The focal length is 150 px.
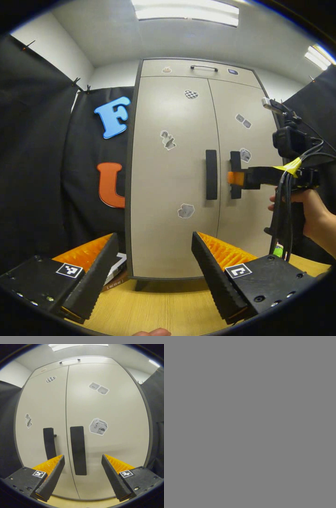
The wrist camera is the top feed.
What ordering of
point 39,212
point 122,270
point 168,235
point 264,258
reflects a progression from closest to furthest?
point 264,258 < point 168,235 < point 122,270 < point 39,212

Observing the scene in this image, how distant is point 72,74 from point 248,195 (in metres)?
1.851

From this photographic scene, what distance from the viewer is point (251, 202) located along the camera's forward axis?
0.369 meters

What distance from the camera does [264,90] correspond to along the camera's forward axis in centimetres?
42.8

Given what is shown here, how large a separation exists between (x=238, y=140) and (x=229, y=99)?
168mm

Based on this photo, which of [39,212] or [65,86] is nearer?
[39,212]

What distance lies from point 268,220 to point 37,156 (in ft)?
3.270

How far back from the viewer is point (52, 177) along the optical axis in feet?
2.068

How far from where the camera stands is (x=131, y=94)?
90.5cm

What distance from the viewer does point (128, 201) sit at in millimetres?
367

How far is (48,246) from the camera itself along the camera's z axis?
0.480 meters

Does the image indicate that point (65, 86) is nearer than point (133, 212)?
No

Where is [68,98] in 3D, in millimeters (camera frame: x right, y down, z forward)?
(-641, -521, 714)

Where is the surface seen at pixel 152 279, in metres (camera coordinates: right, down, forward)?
(-0.040, 0.381, 0.330)

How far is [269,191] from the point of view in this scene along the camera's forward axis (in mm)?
373

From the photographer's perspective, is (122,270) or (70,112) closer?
(122,270)

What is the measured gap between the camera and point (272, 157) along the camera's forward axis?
0.387 metres

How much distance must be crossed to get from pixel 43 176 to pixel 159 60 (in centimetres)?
81.0

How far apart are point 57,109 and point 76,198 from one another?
2.043 ft

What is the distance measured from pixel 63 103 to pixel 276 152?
43.71 inches

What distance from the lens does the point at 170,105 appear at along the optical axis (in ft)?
1.339

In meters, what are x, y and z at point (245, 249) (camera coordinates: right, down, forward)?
(0.243, 0.282, 0.348)

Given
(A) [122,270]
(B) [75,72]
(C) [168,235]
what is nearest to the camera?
(C) [168,235]
